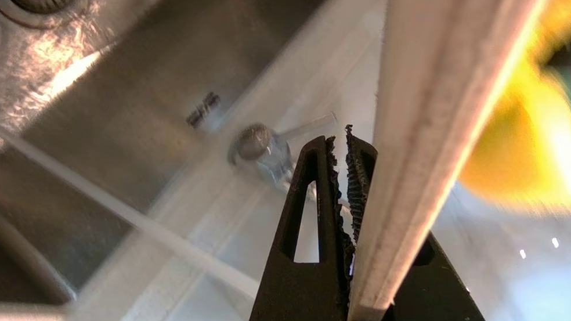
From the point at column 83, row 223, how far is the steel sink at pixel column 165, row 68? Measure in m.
0.210 m or so.

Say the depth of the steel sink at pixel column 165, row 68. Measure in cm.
Roughly 48.7 cm.

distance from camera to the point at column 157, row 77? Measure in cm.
Approximately 48.3 cm.

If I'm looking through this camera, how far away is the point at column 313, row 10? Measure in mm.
Its depth is about 508 mm.

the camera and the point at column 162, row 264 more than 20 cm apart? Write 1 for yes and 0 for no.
1

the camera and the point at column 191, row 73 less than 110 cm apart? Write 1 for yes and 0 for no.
1

